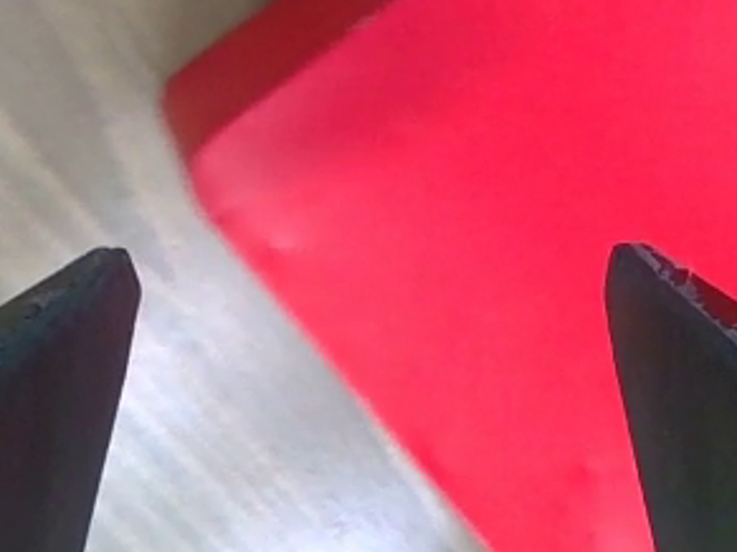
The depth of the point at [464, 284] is 26 cm.
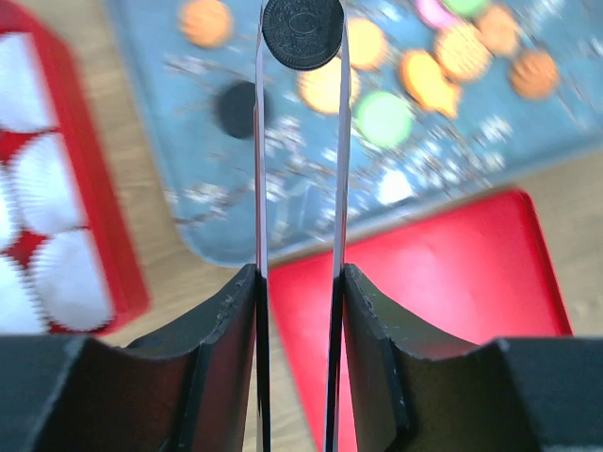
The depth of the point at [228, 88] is 31 cm.
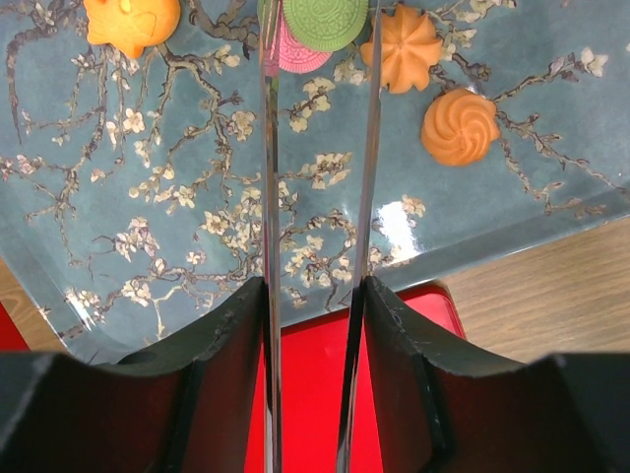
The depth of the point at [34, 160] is 27 cm.
